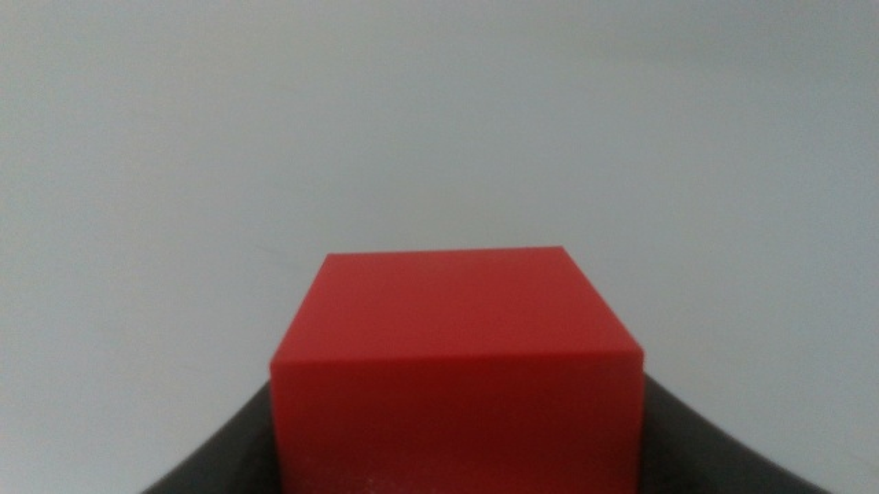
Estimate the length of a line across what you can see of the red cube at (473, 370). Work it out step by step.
Physical size ~ 5.5 cm
Edges: (271, 370), (642, 370)
Size in the image = 642 - 271 = 371 px
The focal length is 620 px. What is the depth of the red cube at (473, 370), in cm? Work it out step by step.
Distance = focal length * physical size / size in the image = 620 * 5.5 / 371 = 9.2 cm
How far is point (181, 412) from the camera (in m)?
0.245
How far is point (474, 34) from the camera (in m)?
0.231
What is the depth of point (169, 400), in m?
0.245
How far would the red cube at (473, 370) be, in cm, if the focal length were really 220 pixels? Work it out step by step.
Distance = focal length * physical size / size in the image = 220 * 5.5 / 371 = 3.3 cm
